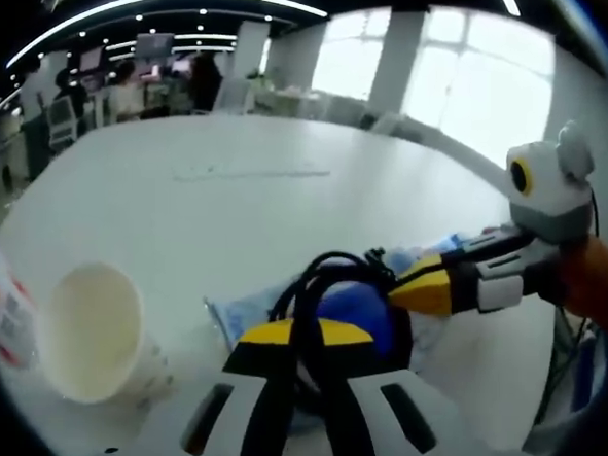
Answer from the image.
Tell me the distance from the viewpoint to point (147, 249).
around 0.19 m
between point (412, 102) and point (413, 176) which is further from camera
point (412, 102)
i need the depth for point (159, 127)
around 0.55 m
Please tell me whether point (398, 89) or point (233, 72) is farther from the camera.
point (233, 72)
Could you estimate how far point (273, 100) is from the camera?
around 3.10 m
